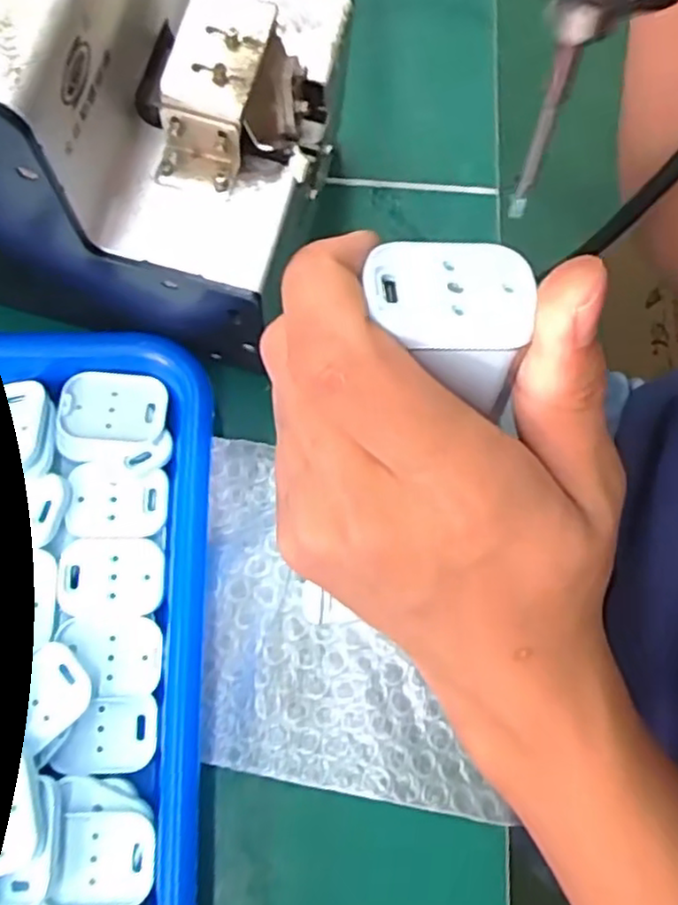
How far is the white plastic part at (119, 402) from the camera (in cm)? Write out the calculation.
Edge pixels: (58, 402), (167, 410)
True size ≈ 4.2 cm
Apparent size = √((167 - 58)² + (410 - 402)²) = 109 px
Focal length ≈ 710 px
Distance = focal length · true size / apparent size = 710 · 4.2 / 109 = 27.4 cm
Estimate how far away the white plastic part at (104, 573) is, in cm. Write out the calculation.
Edge pixels: (57, 577), (164, 577)
True size ≈ 4.0 cm
Apparent size = 164 - 57 = 107 px
Distance = focal length · true size / apparent size = 710 · 4.0 / 107 = 26.5 cm
